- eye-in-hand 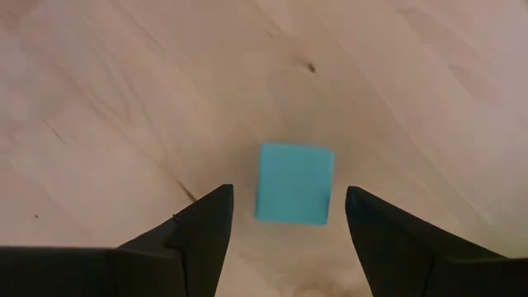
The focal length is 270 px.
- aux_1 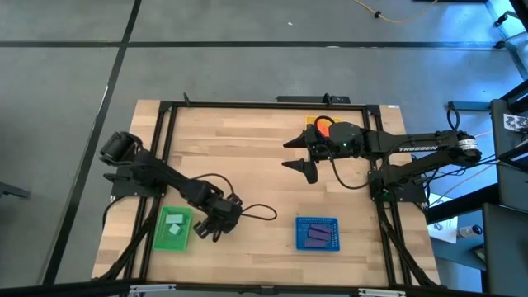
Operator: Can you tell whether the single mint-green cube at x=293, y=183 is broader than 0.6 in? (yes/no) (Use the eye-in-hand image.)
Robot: Yes.
